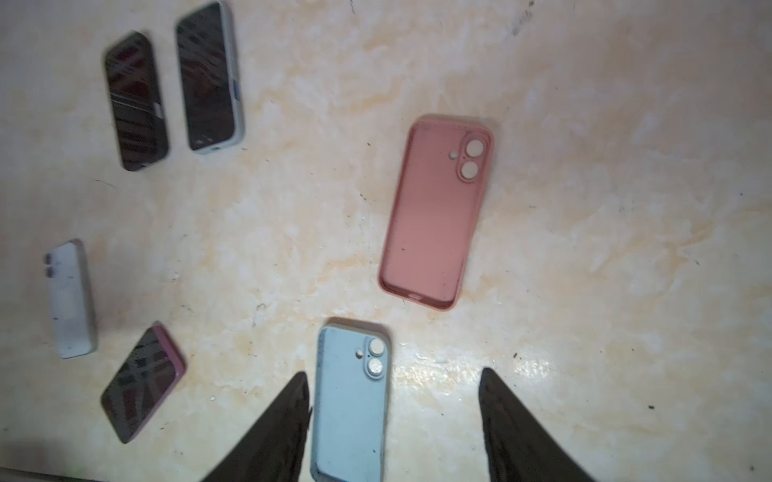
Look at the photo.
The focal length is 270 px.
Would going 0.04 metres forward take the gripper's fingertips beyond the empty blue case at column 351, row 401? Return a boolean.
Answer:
False
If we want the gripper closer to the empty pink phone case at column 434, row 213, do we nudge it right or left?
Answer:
right
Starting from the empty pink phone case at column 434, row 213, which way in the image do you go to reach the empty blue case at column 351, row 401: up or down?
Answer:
down
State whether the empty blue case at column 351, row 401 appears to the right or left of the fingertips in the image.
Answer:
left
